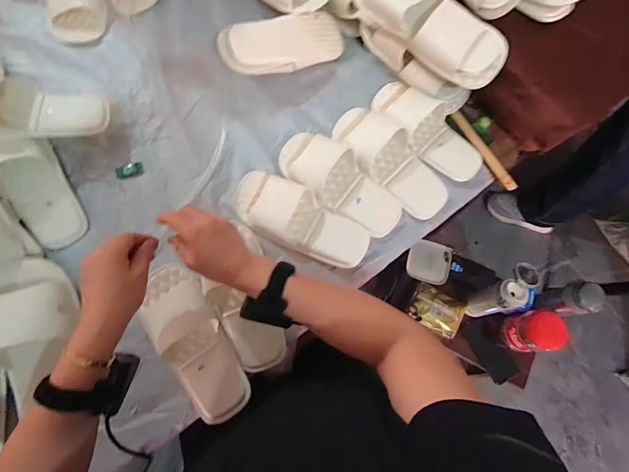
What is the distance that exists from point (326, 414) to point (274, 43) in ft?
2.23

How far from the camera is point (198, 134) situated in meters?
0.64

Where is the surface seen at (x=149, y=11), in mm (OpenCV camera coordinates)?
(-327, -445, 699)

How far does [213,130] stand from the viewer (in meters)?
0.64

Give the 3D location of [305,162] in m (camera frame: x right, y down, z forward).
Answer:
(-0.015, -0.122, 0.584)

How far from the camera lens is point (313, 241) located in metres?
0.57

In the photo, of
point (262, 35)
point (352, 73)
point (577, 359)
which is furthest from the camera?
point (577, 359)

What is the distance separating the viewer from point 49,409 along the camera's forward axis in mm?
352

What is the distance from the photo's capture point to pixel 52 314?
515mm

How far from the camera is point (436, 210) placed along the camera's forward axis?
0.61 m

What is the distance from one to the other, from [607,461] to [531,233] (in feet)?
2.40

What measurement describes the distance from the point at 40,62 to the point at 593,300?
1222mm

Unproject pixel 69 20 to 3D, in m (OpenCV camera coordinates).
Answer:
(-0.493, -0.432, 0.708)

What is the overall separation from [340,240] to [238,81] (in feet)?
1.20

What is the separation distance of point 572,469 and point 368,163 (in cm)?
117.0

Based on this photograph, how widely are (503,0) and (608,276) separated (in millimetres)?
1186

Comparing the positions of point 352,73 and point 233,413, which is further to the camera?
point 352,73

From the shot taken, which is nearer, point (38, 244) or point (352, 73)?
point (38, 244)

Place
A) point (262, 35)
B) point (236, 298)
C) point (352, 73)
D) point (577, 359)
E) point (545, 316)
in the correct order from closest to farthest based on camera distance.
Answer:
point (236, 298), point (262, 35), point (352, 73), point (545, 316), point (577, 359)

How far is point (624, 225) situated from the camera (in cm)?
125.9

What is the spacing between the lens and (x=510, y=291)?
2.520 ft

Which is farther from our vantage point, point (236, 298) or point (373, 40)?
point (373, 40)

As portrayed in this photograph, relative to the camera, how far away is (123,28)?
0.71m
